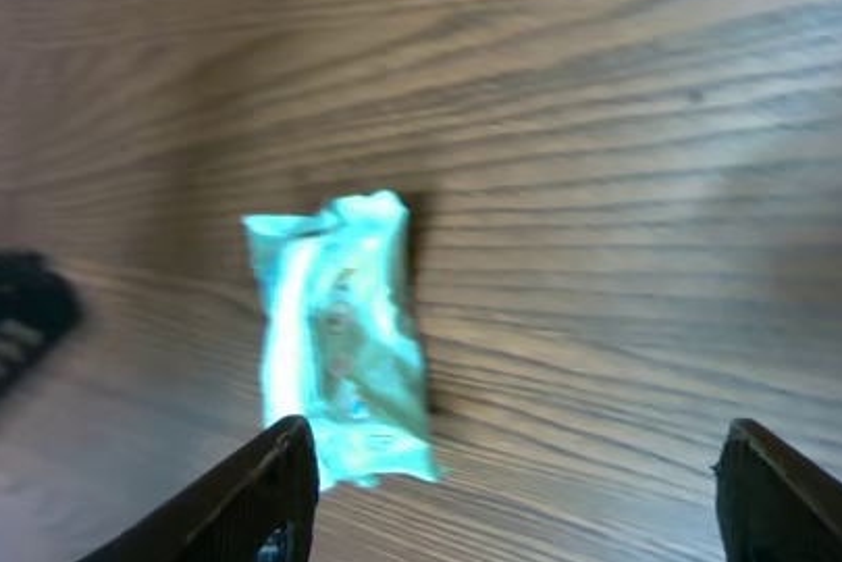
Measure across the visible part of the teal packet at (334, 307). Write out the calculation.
Physical size ≈ 11.5 cm
Endpoints: (323, 209), (355, 482)
Size in pixels = √((355 − 323)² + (482 − 209)²) = 275 px
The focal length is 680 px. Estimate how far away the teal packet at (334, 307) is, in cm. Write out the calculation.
Distance = focal length × physical size / size in pixels = 680 × 11.5 / 275 = 28.4 cm
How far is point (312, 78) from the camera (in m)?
0.29
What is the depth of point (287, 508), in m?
0.08
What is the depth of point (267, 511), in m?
0.08
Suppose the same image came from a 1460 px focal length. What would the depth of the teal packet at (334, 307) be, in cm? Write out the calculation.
Distance = focal length × physical size / size in pixels = 1460 × 11.5 / 275 = 61.1 cm
